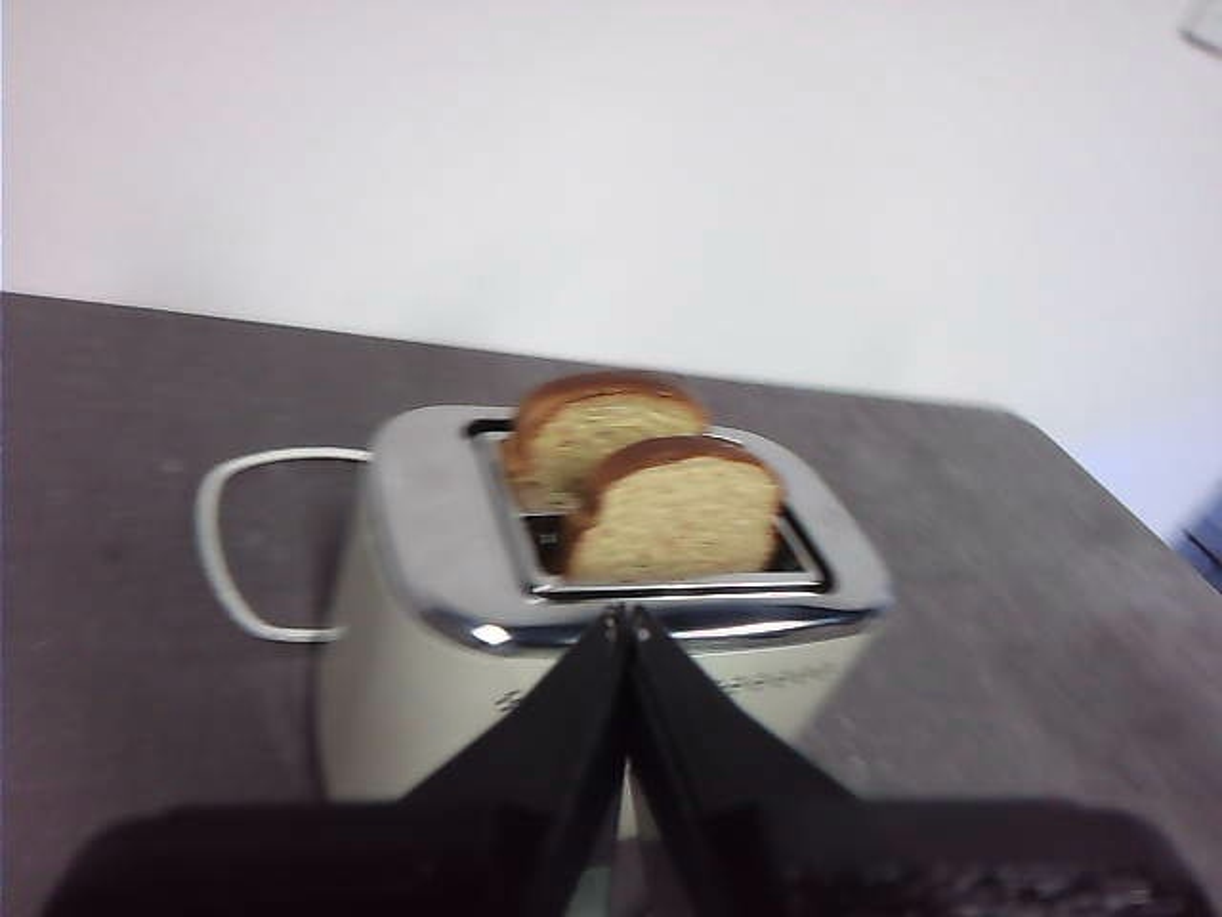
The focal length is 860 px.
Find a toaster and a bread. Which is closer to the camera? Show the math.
Toaster: at (455, 612), depth ≈ 32.8 cm
Bread: at (680, 507), depth ≈ 37.5 cm
Depths: 32.8 < 37.5
Answer: toaster
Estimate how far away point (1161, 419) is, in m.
1.35
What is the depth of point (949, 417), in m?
1.11
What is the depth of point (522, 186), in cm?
77.2
